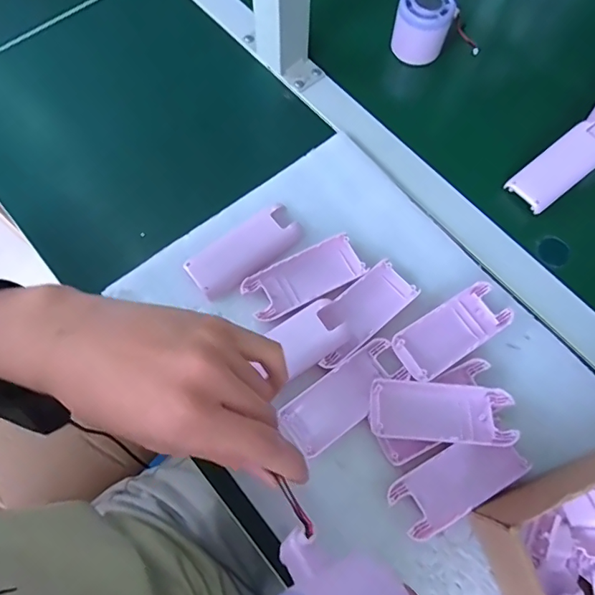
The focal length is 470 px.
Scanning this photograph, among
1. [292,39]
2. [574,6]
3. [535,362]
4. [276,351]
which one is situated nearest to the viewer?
[276,351]

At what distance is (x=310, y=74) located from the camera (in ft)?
1.64

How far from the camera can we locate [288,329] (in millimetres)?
372

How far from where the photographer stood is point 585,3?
764 millimetres

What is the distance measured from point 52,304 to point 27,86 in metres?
0.42

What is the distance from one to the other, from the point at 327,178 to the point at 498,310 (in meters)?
0.19

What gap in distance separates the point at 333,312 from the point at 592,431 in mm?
227

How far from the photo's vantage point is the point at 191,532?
0.48 m

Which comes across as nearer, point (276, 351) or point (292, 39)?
point (276, 351)

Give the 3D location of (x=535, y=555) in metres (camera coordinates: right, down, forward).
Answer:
(0.154, 0.167, 0.302)

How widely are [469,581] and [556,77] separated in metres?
0.86

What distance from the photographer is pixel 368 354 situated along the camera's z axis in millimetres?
375

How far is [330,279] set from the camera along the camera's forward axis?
0.40 metres

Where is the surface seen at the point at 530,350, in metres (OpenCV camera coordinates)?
(0.195, 0.045, 0.390)

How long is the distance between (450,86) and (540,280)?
1.757 ft

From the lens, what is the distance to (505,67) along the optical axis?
82.9cm

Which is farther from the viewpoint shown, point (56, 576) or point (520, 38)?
point (520, 38)

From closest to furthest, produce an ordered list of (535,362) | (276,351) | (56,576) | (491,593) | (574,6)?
1. (276,351)
2. (56,576)
3. (491,593)
4. (535,362)
5. (574,6)

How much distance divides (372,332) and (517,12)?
0.70 meters

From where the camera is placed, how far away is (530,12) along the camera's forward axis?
77.0cm

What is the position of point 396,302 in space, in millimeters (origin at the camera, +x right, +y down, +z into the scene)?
(82, 4, 387)

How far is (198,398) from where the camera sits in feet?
0.69

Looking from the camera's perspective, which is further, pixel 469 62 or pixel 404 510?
pixel 469 62
